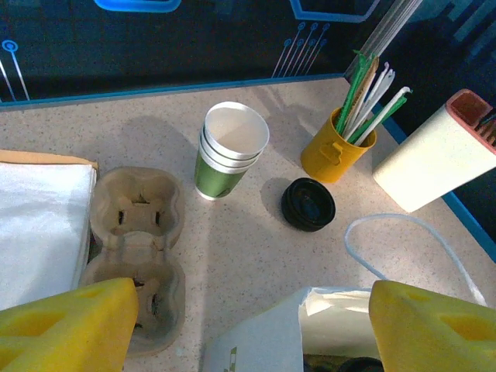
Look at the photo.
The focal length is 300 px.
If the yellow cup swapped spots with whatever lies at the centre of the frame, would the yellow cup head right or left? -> Left
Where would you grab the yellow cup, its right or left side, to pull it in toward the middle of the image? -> Left
